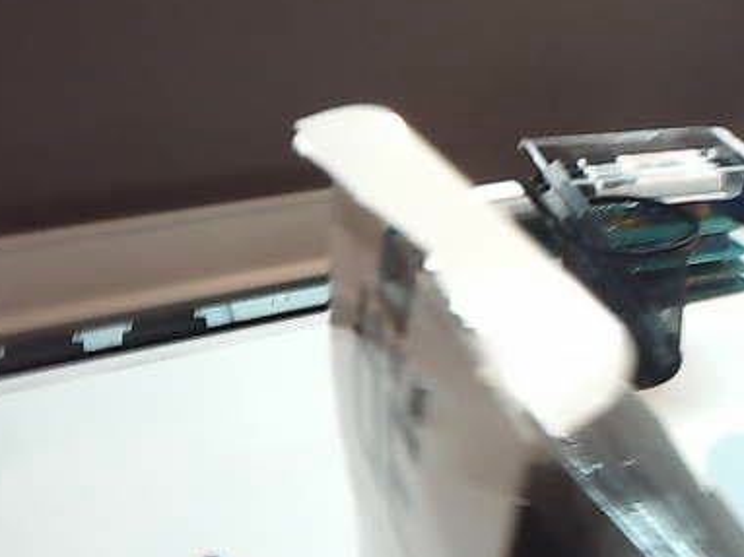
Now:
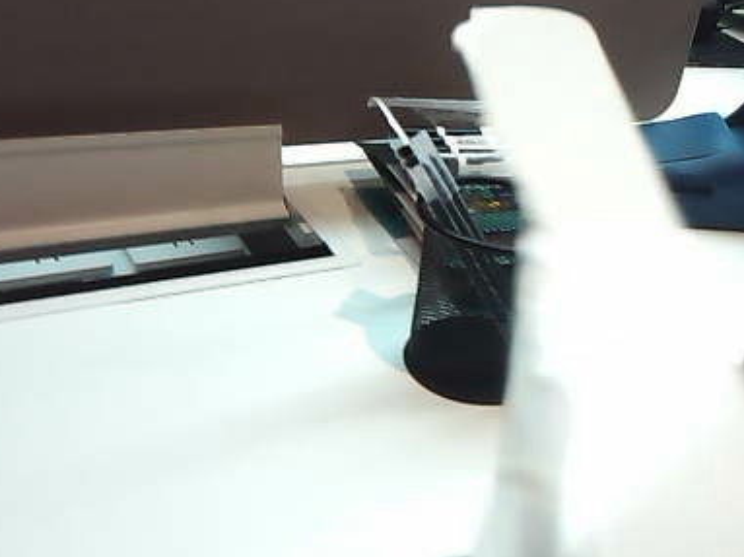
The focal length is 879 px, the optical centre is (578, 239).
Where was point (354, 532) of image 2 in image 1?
hidden
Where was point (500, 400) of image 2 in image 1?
[639, 387]
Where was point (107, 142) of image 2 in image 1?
[317, 199]
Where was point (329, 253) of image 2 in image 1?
hidden
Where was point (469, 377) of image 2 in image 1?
hidden
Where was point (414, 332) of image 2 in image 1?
hidden
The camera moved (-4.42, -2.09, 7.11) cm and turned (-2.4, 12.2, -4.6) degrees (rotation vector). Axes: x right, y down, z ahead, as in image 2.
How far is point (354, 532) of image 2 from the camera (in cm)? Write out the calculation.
In image 1: hidden, so can't triangulate
Depth by eye ≈ 39.0 cm
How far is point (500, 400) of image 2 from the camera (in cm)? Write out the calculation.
In image 1: (639, 387)
Lens distortion: small
With the camera's turn undone = (639, 387) rotated by (2.4, -12.2, 4.6) degrees = (441, 347)
Disparity in x = 441 - 500 = -59 px
Pixels from centre = 441 - 578 = -137 px
Depth = (focal length × move right - pixels from centre × move ahead) / disparity = (879 × (-4.42) - (-137) × 7.11) / (-59) = (-3885.18 - (-974.07)) / (-59) = -2911.11 / (-59) = 49.3 cm
